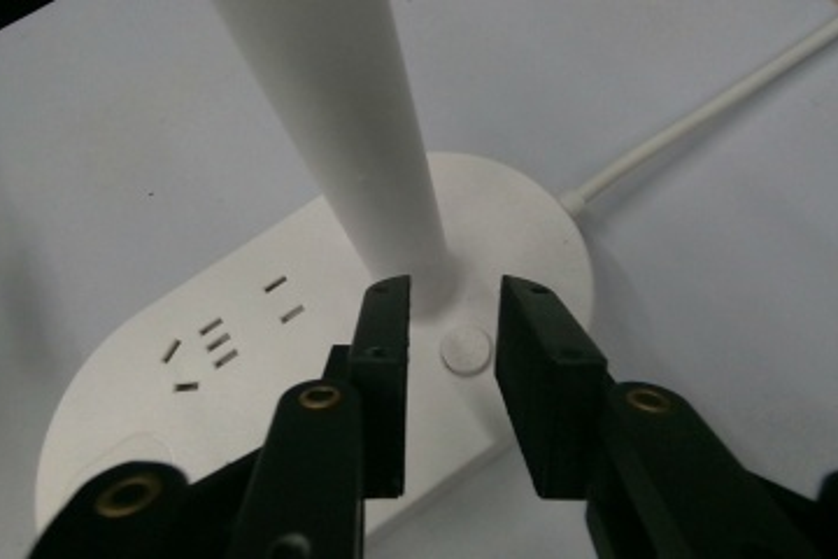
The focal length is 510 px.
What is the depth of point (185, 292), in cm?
16.9
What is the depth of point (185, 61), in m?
0.269
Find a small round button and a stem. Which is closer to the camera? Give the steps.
Small round button: pixel (466, 348), depth ~ 14.1 cm
Stem: pixel (343, 117), depth ~ 7.7 cm
Comparison: 7.7 < 14.1
Closer to the camera: stem
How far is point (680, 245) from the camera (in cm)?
17.6
